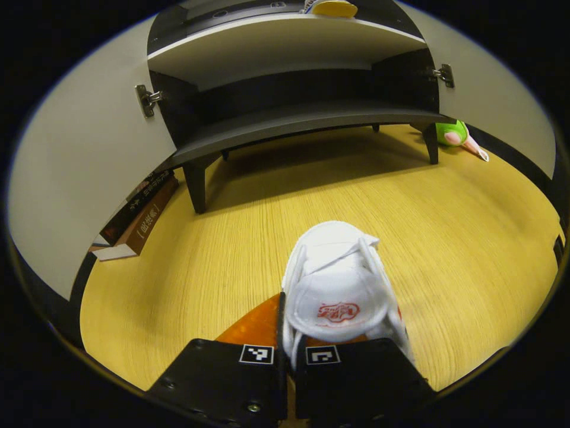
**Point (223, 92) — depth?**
roughly 0.374 m

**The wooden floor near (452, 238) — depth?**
roughly 0.164 m

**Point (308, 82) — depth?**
roughly 0.377 m

